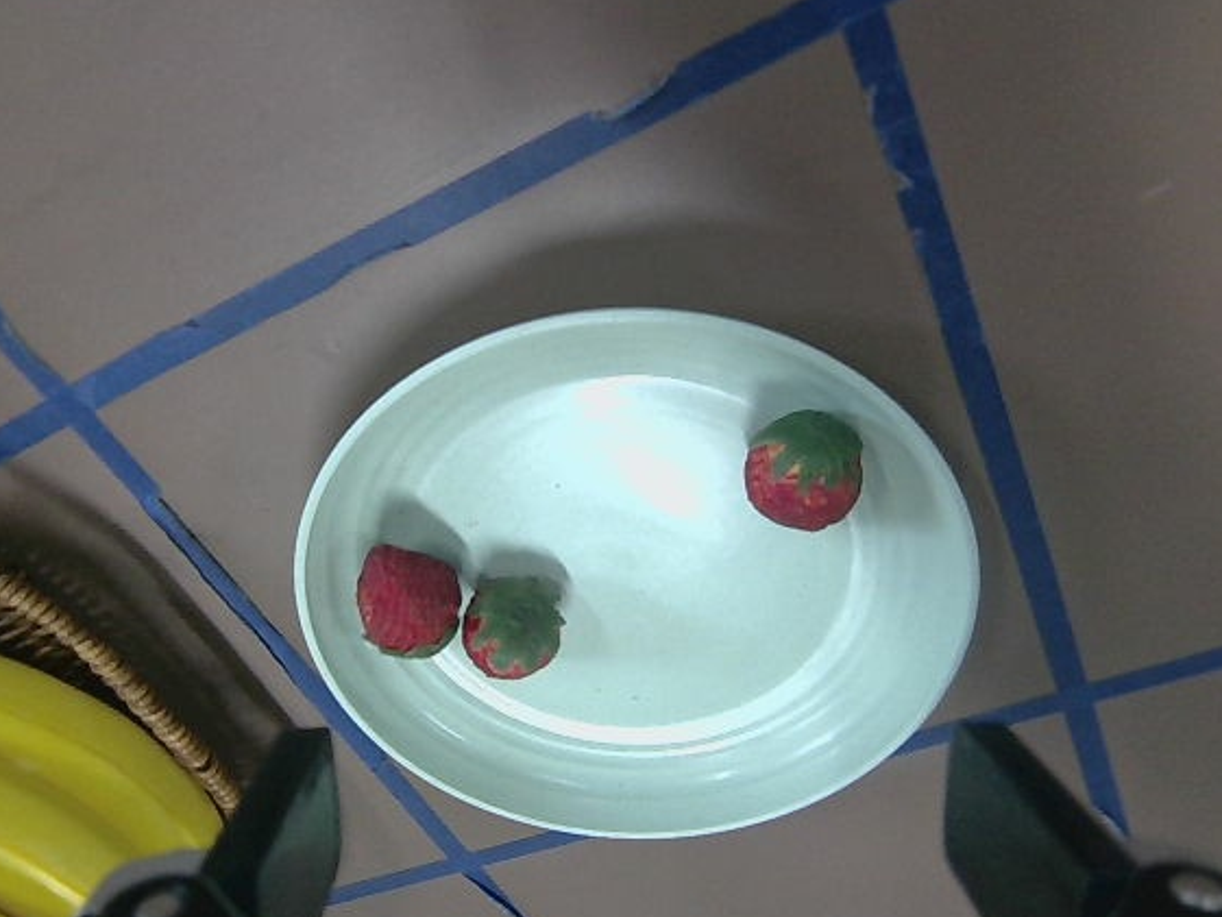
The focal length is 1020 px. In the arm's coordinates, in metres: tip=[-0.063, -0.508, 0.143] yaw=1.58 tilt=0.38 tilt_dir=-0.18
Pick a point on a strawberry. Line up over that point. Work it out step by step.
Strawberry: at (802, 473)
Where the gripper would land: (652, 373)
Gap right in the image ≈ 0.039 m
Gap up in the image ≈ -0.019 m
Image right, in the arm's axes = (cos(yaw), sin(yaw)) = (cos(1.58), sin(1.58)) = (-0.009, 1.000)
Image up, in the arm's axes = (-sin(yaw), cos(yaw)) = (-1.000, -0.009)
Move = gap right * image right + gap up * image up = 0.039 * (-0.009, 1.000) + (-0.019) * (-1.000, -0.009) = (0.019, 0.039) m
New position = tip + move = (-0.063, -0.508) + (0.019, 0.039) = (-0.044, -0.469) m
Length of the move = sqrt(0.019^2 + 0.039^2) = 0.043 m
Lined up already (within 0.02 m)? 0.043 >= 0.02, so no
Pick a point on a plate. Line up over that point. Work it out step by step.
Plate: at (750, 661)
Where the gripper would land: (652, 373)
Gap right in the image ≈ 0.033 m
Gap up in the image ≈ -0.107 m
Image right, in the arm's axes = (cos(yaw), sin(yaw)) = (cos(1.58), sin(1.58)) = (-0.009, 1.000)
Image up, in the arm's axes = (-sin(yaw), cos(yaw)) = (-1.000, -0.009)
Move = gap right * image right + gap up * image up = 0.033 * (-0.009, 1.000) + (-0.107) * (-1.000, -0.009) = (0.107, 0.034) m
New position = tip + move = (-0.063, -0.508) + (0.107, 0.034) = (0.044, -0.474) m
Length of the move = sqrt(0.107^2 + 0.034^2) = 0.112 m
Lined up already (within 0.02 m)? 0.112 >= 0.02, so no
